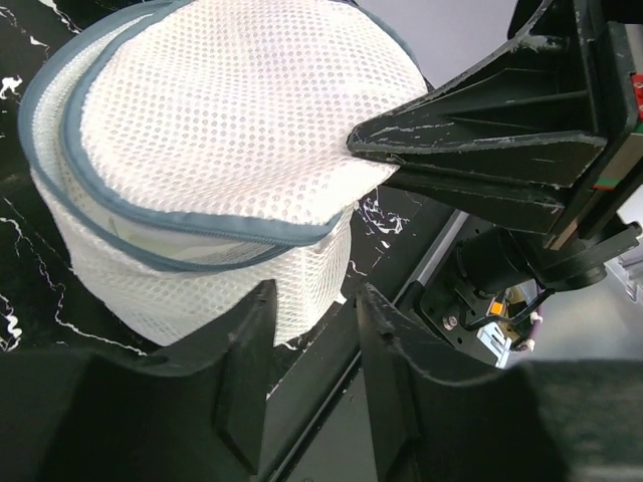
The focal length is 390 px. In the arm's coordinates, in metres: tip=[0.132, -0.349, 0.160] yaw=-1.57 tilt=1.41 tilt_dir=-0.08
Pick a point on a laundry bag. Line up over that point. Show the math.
Laundry bag: pixel (186, 128)
Going straight down, the gripper lands at: (213, 369)
Error right in the picture ≈ -0.060 m
Error up in the picture ≈ 0.062 m
Picture right, in the arm's axes = (cos(yaw), sin(yaw)) = (cos(-1.57), sin(-1.57)) = (0.001, -1.000)
Picture up, in the arm's axes = (-sin(yaw), cos(yaw)) = (1.000, 0.001)
Move = error right × picture right + error up × picture up = -0.060 × (0.001, -1.000) + 0.062 × (1.000, 0.001) = (0.062, 0.060) m
New position = tip + move = (0.132, -0.349) + (0.062, 0.060) = (0.194, -0.289) m
Length of the move = √(0.062² + 0.060²) = 0.086 m
Lined up before the move (within 0.02 m)? 0.086 ≥ 0.02, so no
